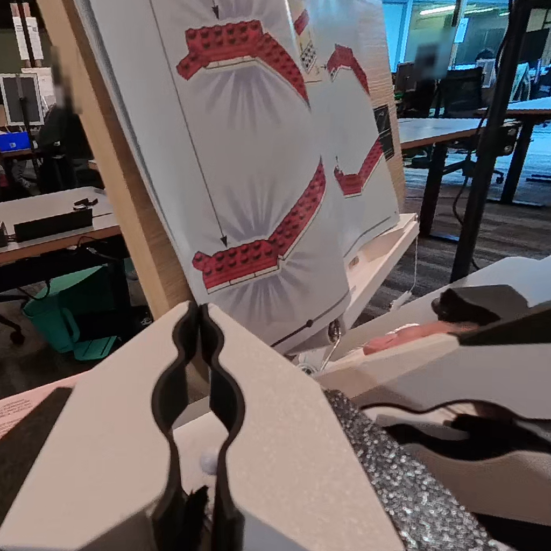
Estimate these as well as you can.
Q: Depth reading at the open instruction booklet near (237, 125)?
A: It's 16.7 cm away.
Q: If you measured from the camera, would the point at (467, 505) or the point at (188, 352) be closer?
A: The point at (188, 352).
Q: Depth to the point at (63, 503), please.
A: The point at (63, 503) sits about 6.0 cm away.
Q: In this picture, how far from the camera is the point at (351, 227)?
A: Depth: 27.2 cm.
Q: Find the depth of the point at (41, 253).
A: The camera is 134.9 cm from the point at (41, 253).
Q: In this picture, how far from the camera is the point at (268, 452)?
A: It's roughly 7.7 cm from the lens.
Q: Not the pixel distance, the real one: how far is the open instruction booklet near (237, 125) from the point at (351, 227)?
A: Roughly 12.2 cm.
